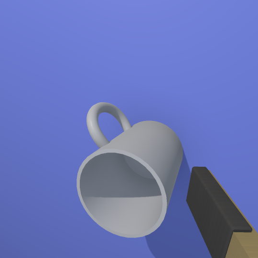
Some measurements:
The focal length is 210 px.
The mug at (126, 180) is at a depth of 23.4 cm.
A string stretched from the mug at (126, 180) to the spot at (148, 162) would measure 9.8 cm.
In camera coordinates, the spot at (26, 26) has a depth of 26.5 cm.
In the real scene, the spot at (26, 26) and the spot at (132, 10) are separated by 14.7 cm, point to point.
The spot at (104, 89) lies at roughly 24.9 cm from the camera.
